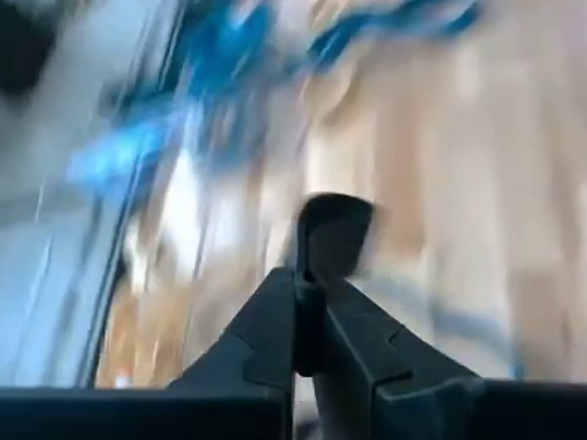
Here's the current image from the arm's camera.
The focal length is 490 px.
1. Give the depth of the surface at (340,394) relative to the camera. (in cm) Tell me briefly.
The range from the camera to the surface at (340,394) is 7.5 cm.
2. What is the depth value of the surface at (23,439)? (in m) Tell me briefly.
Measured from the camera, the surface at (23,439) is 0.034 m away.
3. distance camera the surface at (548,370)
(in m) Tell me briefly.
The surface at (548,370) is at a depth of 0.254 m.
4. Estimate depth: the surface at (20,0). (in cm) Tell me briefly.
The range from the camera to the surface at (20,0) is 306.1 cm.
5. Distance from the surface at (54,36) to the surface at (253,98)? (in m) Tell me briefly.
Taking depth into account, the surface at (253,98) and the surface at (54,36) are 3.488 m apart.
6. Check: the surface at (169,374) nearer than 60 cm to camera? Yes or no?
Yes.
